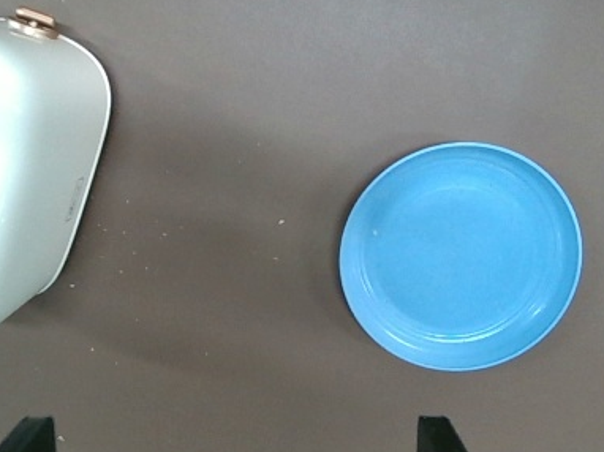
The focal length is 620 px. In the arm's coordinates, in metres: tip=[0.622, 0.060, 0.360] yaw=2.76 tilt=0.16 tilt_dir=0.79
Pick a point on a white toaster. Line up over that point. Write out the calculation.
White toaster: at (21, 176)
Going straight down, the gripper lands at: (292, 168)
Gap right in the image: about -0.163 m
Gap up in the image: about 0.025 m
Image right, in the arm's axes = (cos(yaw), sin(yaw)) = (cos(2.76), sin(2.76)) = (-0.928, 0.372)
Image up, in the arm's axes = (-sin(yaw), cos(yaw)) = (-0.372, -0.928)
Move = gap right * image right + gap up * image up = -0.163 * (-0.928, 0.372) + 0.025 * (-0.372, -0.928) = (0.142, -0.084) m
Target = tip + move = (0.622, 0.060) + (0.142, -0.084) = (0.764, -0.024) m
Distance to move = sqrt(0.142^2 + (-0.084)^2) = 0.165 m
Lined up already (within 0.02 m)? 0.165 >= 0.02, so no
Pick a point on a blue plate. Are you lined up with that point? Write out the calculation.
Blue plate: at (462, 256)
Going straight down, the gripper lands at: (292, 168)
Gap right in the image: about 0.147 m
Gap up in the image: about -0.078 m
Image right, in the arm's axes = (cos(yaw), sin(yaw)) = (cos(2.76), sin(2.76)) = (-0.928, 0.372)
Image up, in the arm's axes = (-sin(yaw), cos(yaw)) = (-0.372, -0.928)
Move = gap right * image right + gap up * image up = 0.147 * (-0.928, 0.372) + (-0.078) * (-0.372, -0.928) = (-0.107, 0.127) m
Target = tip + move = (0.622, 0.060) + (-0.107, 0.127) = (0.515, 0.187) m
Distance to move = sqrt((-0.107)^2 + 0.127^2) = 0.166 m
Lined up (within 0.02 m)? 0.166 >= 0.02, so no
